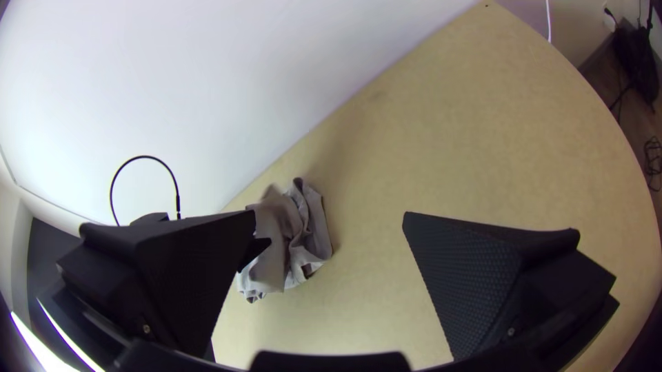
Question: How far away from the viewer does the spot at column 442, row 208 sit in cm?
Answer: It's about 28.9cm away.

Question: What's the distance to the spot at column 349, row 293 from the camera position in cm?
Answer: The spot at column 349, row 293 sits about 34.2cm away.

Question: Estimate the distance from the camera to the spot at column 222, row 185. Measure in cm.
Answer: Approximately 68.3cm.

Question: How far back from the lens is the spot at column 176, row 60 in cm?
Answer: Its depth is about 34.7cm.

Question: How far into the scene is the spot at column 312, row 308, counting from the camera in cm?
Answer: It's about 38.1cm away.

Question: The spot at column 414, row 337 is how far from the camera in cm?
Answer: Around 24.3cm.

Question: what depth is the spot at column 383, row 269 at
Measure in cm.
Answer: About 32.0cm from the camera.

